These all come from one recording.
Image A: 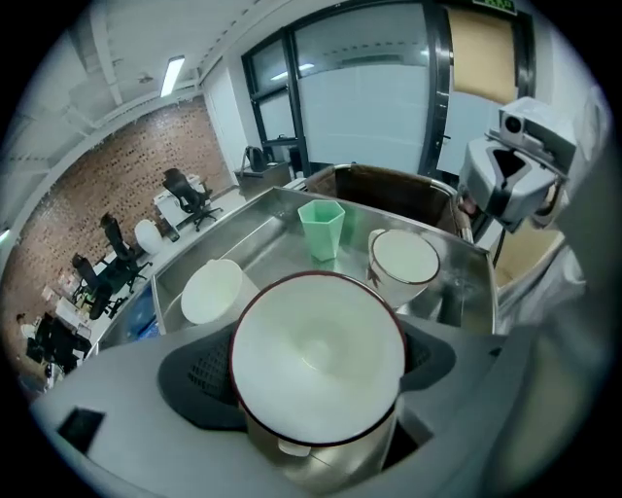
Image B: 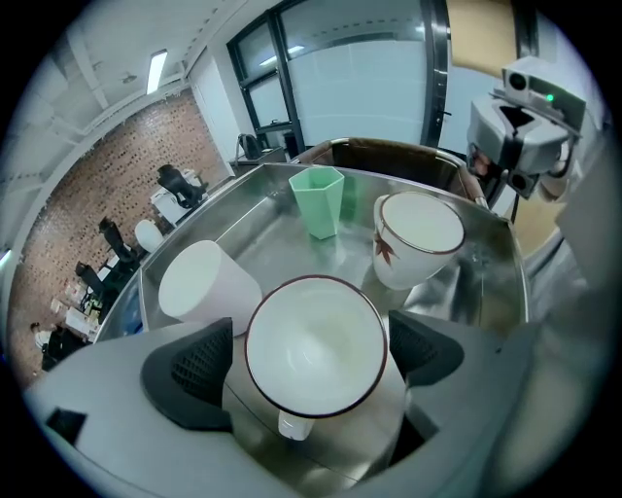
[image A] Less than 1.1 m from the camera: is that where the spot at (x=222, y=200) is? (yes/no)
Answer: No
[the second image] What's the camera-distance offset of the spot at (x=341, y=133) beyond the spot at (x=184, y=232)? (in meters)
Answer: 1.351 m
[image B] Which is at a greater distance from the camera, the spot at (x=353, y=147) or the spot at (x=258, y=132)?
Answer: The spot at (x=258, y=132)
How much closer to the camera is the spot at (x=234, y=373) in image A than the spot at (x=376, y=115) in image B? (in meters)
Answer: 1.148 m
